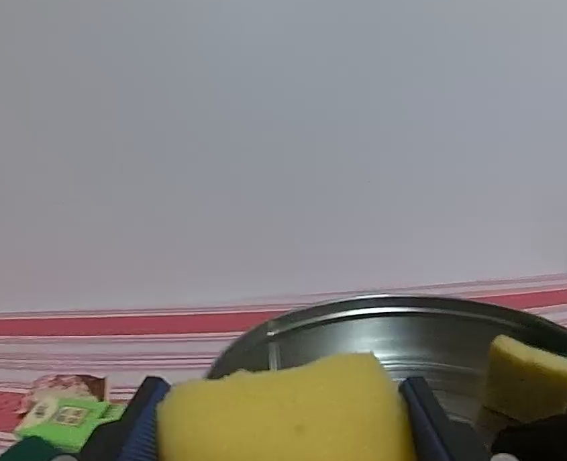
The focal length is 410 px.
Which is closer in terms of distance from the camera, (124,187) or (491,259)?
(124,187)

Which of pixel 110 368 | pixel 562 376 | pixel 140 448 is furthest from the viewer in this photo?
pixel 110 368

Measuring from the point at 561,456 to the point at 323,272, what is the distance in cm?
35.7

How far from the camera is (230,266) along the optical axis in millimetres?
483

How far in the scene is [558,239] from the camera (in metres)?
0.549

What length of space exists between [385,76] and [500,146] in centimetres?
18.7

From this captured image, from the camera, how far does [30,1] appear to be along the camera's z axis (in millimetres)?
364

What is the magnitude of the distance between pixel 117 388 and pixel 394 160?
38.6 cm

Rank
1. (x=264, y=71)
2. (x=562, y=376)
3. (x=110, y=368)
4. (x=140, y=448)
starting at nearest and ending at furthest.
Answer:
1. (x=140, y=448)
2. (x=562, y=376)
3. (x=110, y=368)
4. (x=264, y=71)

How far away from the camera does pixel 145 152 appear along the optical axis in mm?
436

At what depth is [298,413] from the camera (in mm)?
98

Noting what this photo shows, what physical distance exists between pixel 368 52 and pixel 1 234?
1.608ft

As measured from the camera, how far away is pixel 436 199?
0.498 m

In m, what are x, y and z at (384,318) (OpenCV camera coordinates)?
(0.082, 0.070, 0.322)

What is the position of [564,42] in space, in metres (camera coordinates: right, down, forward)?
(0.420, -0.298, 0.471)

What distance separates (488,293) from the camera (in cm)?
50.5

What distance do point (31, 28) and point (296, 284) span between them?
17.88 inches

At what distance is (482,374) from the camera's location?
11.36 inches

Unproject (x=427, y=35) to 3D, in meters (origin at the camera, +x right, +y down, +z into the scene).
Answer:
(0.170, -0.239, 0.439)

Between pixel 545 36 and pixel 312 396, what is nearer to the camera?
pixel 312 396

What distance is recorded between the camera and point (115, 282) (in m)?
0.465

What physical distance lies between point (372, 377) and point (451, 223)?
44.9cm
